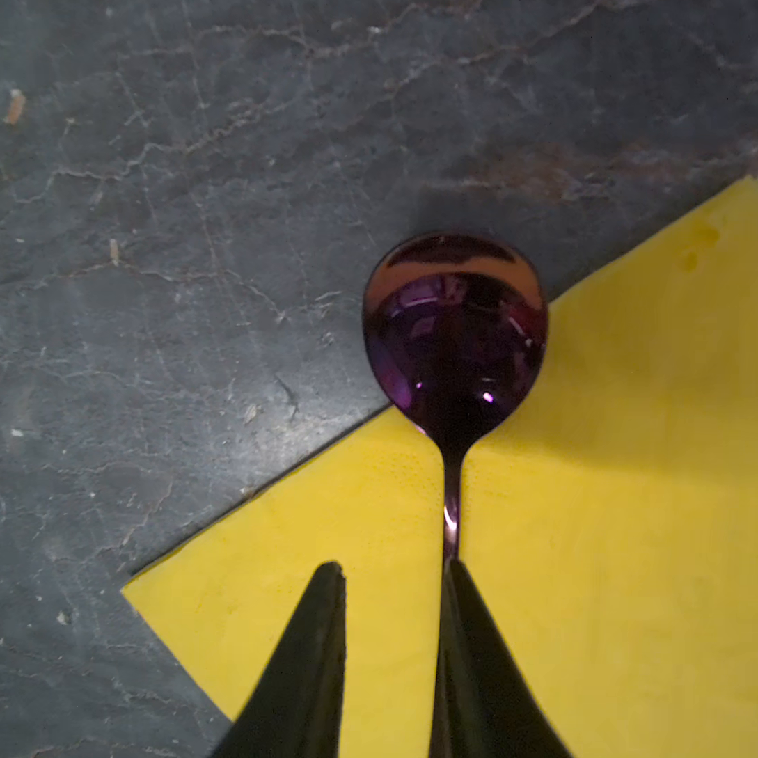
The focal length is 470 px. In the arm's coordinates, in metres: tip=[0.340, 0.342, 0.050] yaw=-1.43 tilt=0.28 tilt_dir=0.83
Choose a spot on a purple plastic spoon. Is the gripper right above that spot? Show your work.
Purple plastic spoon: at (452, 334)
Spot straight below the gripper: (409, 494)
Gap right in the image ≈ 0.011 m
Gap up in the image ≈ 0.047 m
Image right, in the arm's axes = (cos(yaw), sin(yaw)) = (cos(-1.43), sin(-1.43)) = (0.140, -0.990)
Image up, in the arm's axes = (-sin(yaw), cos(yaw)) = (0.990, 0.140)
Move = gap right * image right + gap up * image up = 0.011 * (0.140, -0.990) + 0.047 * (0.990, 0.140) = (0.048, -0.004) m
Target = tip + move = (0.340, 0.342) + (0.048, -0.004) = (0.388, 0.338) m
Length of the move = sqrt(0.048^2 + (-0.004)^2) = 0.048 m
Lined up (within 0.02 m)? 0.048 >= 0.02, so no
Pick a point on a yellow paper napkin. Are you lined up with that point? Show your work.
Yellow paper napkin: at (676, 508)
Spot straight below the gripper: (409, 494)
Gap right in the image ≈ 0.067 m
Gap up in the image ≈ 0.004 m
Image right, in the arm's axes = (cos(yaw), sin(yaw)) = (cos(-1.43), sin(-1.43)) = (0.140, -0.990)
Image up, in the arm's axes = (-sin(yaw), cos(yaw)) = (0.990, 0.140)
Move = gap right * image right + gap up * image up = 0.067 * (0.140, -0.990) + 0.004 * (0.990, 0.140) = (0.013, -0.066) m
Target = tip + move = (0.340, 0.342) + (0.013, -0.066) = (0.353, 0.276) m
Length of the move = sqrt(0.013^2 + (-0.066)^2) = 0.067 m
Lined up (within 0.02 m)? 0.067 >= 0.02, so no
